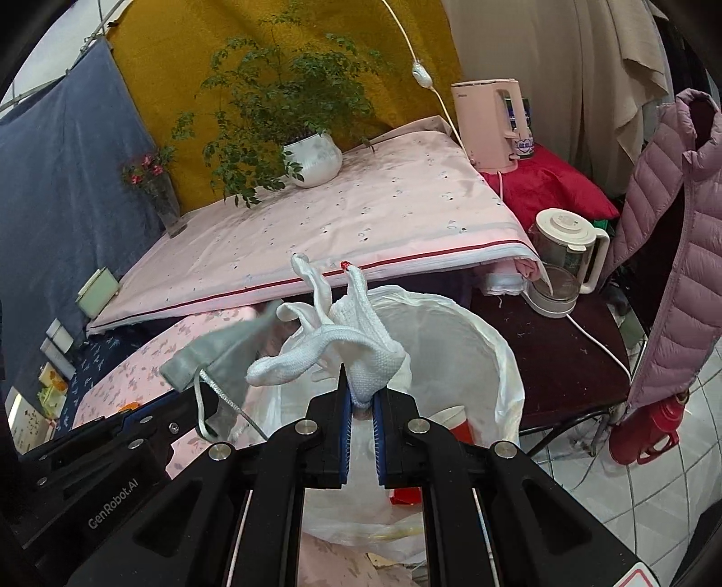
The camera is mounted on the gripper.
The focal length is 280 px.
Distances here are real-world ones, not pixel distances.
Next, the distance between the point at (583, 313) and the point at (194, 305). -> 83.8 centimetres
Please identify which of the point at (211, 381) and the point at (349, 201) is nearest the camera. -> The point at (211, 381)
From where the camera sits, does the point at (574, 141) lie nearer than the point at (283, 95)? True or false? -> False
What's the distance between the point at (201, 290) and the point at (574, 141)? -> 121.0 centimetres
How far from the point at (211, 381) is the point at (283, 95)? -> 68.1 centimetres
Depth to the point at (583, 313), please. -> 50.7 centimetres
